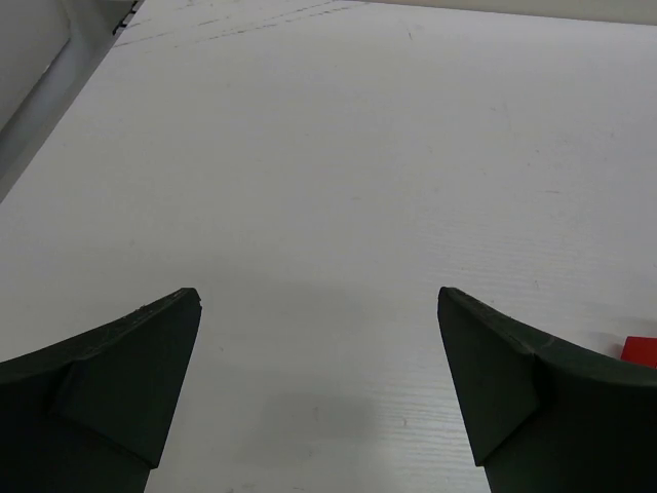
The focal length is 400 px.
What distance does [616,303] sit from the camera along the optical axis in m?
0.248

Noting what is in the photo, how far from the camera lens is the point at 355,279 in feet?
0.824

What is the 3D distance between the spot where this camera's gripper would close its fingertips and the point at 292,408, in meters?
0.089

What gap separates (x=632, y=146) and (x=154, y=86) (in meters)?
0.411

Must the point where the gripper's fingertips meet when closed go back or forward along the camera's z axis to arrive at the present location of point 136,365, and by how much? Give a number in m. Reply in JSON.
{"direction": "back", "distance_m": 0.045}

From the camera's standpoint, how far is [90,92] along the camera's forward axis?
1.132 ft

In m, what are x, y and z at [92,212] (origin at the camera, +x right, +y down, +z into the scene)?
(-0.164, -0.028, 0.274)

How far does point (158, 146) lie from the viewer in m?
0.312

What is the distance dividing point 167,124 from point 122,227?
105 millimetres

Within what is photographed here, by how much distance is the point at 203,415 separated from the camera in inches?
8.06

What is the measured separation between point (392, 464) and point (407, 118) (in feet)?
0.858

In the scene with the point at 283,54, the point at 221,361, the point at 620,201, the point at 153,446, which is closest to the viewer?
the point at 153,446

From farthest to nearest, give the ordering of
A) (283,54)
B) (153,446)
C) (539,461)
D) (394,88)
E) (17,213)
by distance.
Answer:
1. (283,54)
2. (394,88)
3. (17,213)
4. (153,446)
5. (539,461)

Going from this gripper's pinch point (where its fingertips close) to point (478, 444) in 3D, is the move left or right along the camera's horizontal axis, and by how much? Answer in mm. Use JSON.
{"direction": "right", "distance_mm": 47}

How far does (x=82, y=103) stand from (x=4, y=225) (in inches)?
5.12

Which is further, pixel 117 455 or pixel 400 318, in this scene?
pixel 400 318

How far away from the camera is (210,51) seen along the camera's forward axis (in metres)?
0.384

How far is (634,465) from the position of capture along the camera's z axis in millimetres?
57

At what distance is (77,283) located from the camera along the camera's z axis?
9.60 inches

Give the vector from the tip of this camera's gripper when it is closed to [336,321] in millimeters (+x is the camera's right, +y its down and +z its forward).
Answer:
(9, 25, 86)

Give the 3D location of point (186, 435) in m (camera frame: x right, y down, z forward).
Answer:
(-0.073, 0.092, 0.199)

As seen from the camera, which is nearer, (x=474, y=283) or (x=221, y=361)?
(x=221, y=361)

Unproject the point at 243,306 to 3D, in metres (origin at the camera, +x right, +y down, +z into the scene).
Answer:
(-0.052, 0.032, 0.239)

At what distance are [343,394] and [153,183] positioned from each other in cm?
20.0

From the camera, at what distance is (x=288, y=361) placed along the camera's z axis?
22.2 cm

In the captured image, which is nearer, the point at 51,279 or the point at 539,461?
the point at 539,461
